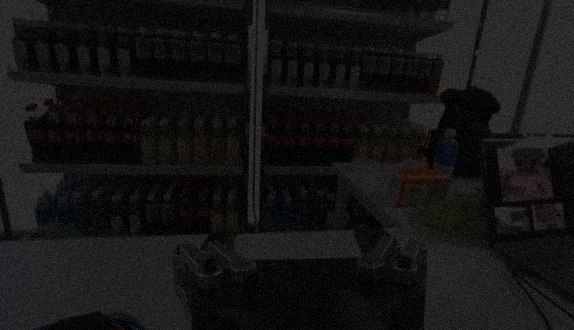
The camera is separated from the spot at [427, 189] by 82.6 centimetres.
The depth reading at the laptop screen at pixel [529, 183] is 66.6 centimetres.
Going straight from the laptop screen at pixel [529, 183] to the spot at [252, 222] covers 98.0 centimetres.
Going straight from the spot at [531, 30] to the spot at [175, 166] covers 252.2 centimetres.
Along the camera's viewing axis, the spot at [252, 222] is 131.1 centimetres out.
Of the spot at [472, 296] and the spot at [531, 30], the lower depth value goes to the spot at [472, 296].
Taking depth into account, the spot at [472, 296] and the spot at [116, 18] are 175.0 centimetres apart.
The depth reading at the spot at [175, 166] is 128.4 centimetres.
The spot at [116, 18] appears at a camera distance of 141.9 centimetres.
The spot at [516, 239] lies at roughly 64.4 centimetres from the camera.
